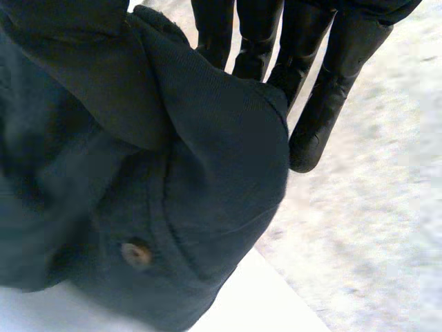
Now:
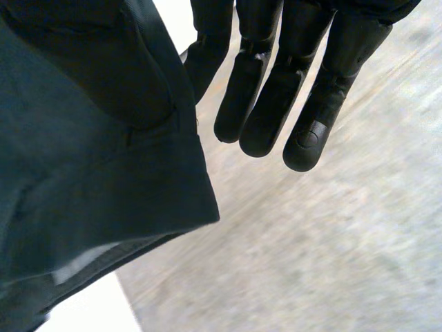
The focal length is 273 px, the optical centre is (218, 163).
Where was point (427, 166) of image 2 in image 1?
out of view
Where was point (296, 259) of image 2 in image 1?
[363, 119]
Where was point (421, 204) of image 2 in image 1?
out of view
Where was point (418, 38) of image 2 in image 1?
out of view
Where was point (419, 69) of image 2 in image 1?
out of view
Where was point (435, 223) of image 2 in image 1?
out of view
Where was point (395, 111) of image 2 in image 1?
out of view
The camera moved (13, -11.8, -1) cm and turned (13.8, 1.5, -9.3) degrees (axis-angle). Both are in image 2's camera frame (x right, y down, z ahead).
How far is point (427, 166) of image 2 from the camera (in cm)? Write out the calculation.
Same point in image 1: out of view, so can't triangulate
Estimated depth ≈ 58.4 cm
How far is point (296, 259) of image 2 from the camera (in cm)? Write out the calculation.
Same point in image 1: (363, 119)
Lens distortion: small
Without the rotation = (363, 119) rotated by (-13.8, -1.5, 9.3) degrees = (354, 208)
Disparity in x = 354 − 296 = 58 px
Pixels from centre = 354 − 218 = 136 px
Depth = (focal length × move right − pixels from centre × move ahead) ÷ disparity = (273 × 13 − 136 × (-1)) ÷ 58 = (3549 − (-136)) ÷ 58 = 3685 ÷ 58 = 63.5 cm
